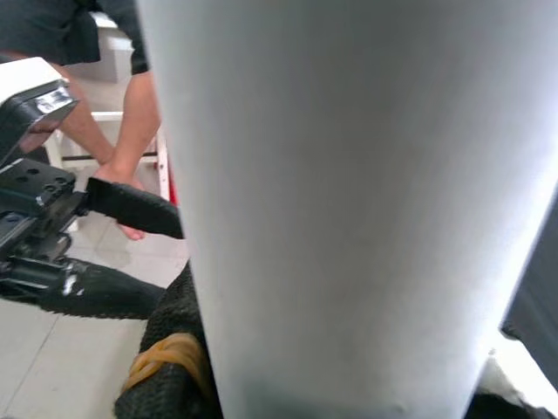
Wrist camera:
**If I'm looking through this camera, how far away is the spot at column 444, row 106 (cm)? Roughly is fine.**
4 cm

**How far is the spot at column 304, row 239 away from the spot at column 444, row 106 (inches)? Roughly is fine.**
1 in

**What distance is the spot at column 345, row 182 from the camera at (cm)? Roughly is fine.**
4 cm

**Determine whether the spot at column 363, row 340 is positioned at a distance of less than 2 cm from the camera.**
no

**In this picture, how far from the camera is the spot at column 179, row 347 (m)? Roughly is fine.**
0.06 m

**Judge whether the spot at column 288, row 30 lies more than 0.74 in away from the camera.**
yes

